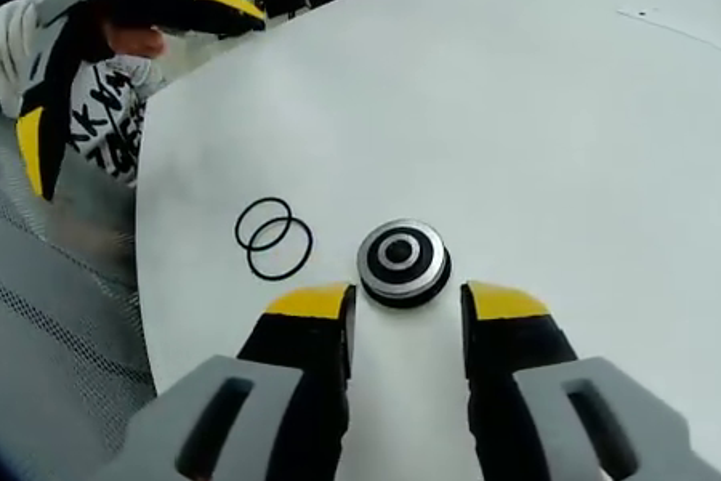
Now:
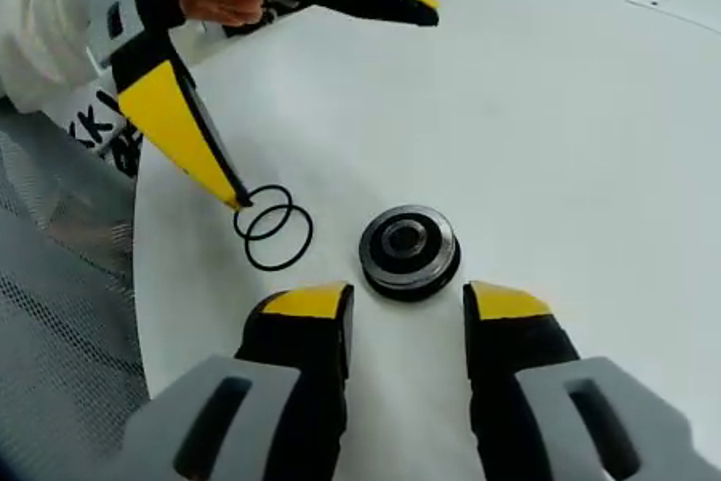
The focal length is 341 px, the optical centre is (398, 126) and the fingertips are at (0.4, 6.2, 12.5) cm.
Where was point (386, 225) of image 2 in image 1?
[382, 238]
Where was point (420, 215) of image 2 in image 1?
[413, 229]
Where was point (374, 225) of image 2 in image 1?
[370, 238]
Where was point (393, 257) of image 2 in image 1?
[389, 268]
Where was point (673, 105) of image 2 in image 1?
[660, 118]
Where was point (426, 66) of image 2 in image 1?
[416, 76]
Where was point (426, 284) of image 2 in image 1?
[420, 293]
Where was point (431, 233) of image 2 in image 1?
[424, 246]
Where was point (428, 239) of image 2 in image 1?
[421, 252]
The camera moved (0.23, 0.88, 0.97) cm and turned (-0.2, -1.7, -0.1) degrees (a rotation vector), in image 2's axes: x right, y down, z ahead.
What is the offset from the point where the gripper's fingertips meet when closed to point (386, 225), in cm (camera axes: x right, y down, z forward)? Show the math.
Same point in image 1: (382, 238)
Lens distortion: too large to triangulate
Depth by eye: about 14.6 cm
Right of the camera = (x - centre x) * depth / focal length = (386 - 398) * 14.6 / 341 = -0.5 cm
Down from the camera = (y - centre y) * depth / focal length = (225 - 126) * 14.6 / 341 = 4.2 cm
Offset = (right, down, depth) - fingertips = (-0.5, 4.2, 14.6) - (0.4, 6.2, 12.5) = (-0.9, -2.0, 2.1) cm
Is that point where the fingertips would close? no
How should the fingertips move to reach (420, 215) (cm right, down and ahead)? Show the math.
Same point in image 1: (413, 229)
Lens distortion: small
With the camera's turn undone = (413, 229) rotated by (0.2, 1.7, 0.1) degrees = (423, 228)
Disparity in y = 228 - 215 = 13 px
Pixels from centre = 228 - 126 = 102 px
Depth = (focal length * move down - pixels from centre * move ahead) / disparity = (341 * 0.88 - 102 * 0.97) / 13 = (300.08 - 98.94) / 13 = 201.14 / 13 = 15.5 cm
Right of the camera = (x - centre x) * depth / focal length = (420 - 398) * 15.5 / 341 = 1.0 cm
Down from the camera = (y - centre y) * depth / focal length = (215 - 126) * 15.5 / 341 = 4.0 cm
Offset = (right, down, depth) - fingertips = (1.0, 4.0, 15.5) - (0.4, 6.2, 12.5) = (0.6, -2.2, 3.0) cm
Is that point where the fingertips would close? no
